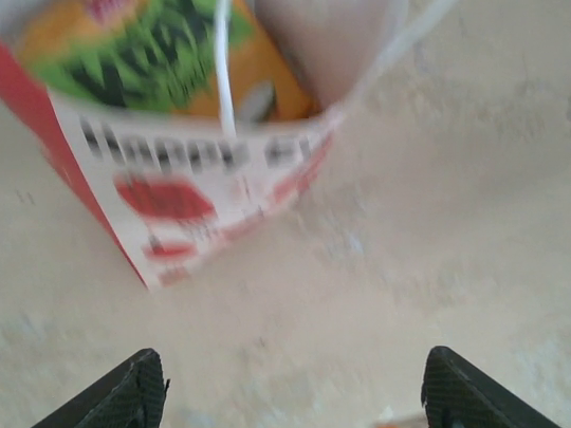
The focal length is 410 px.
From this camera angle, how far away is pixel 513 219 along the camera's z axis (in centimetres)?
46.9

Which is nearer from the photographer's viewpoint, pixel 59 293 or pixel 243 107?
pixel 243 107

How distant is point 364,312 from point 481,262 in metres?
0.147

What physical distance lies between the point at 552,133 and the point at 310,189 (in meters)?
0.328

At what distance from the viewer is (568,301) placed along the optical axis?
447mm

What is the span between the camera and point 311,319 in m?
0.399

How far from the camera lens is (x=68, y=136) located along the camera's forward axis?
171 mm

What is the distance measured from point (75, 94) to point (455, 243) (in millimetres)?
385

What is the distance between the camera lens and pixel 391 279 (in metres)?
0.424

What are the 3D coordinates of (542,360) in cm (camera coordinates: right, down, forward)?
(27.0, 15.4, 42.2)

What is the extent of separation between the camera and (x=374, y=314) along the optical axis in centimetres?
41.0

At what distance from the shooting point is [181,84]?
0.866 ft

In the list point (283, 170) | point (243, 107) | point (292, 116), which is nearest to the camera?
point (283, 170)

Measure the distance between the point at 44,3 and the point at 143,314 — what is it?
254 millimetres

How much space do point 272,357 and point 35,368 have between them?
206 mm

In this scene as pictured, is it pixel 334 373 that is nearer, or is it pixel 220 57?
pixel 220 57

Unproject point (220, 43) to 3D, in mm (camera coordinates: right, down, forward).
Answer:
(-42, -109, 267)

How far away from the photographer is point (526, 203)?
478mm

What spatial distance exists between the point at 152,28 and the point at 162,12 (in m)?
0.012

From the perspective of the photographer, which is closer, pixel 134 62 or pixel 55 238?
pixel 134 62

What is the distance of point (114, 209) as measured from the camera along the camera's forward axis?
22.9cm

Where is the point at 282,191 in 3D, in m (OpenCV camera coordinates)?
(-0.002, -0.013, 0.246)

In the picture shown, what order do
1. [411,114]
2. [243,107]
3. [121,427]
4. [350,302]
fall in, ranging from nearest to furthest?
[121,427], [243,107], [350,302], [411,114]
